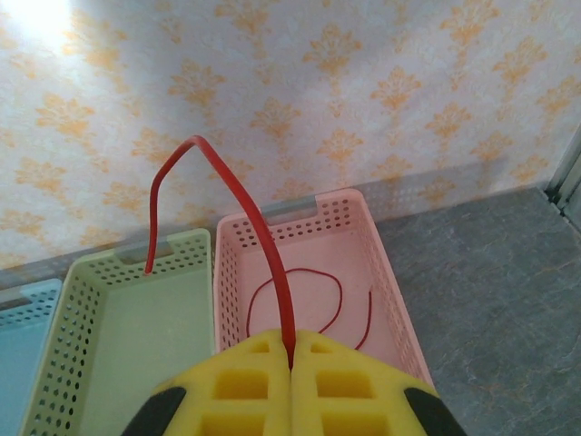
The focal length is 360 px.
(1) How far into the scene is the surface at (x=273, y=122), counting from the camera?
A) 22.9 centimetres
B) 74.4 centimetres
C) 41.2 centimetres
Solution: C
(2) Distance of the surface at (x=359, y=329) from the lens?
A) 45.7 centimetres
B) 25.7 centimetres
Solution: A
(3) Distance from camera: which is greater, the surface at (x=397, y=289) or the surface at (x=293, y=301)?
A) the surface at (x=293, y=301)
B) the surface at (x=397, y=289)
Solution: A
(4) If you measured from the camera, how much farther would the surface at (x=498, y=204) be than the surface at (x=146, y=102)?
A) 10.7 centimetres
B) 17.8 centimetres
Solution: B
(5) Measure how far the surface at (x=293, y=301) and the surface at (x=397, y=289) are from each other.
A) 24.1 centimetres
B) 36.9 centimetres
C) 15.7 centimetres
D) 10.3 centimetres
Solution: C
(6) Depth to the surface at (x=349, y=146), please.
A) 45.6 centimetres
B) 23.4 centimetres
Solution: A
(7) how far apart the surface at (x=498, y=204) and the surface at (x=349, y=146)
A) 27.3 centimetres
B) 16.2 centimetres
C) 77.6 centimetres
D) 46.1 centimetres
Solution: A
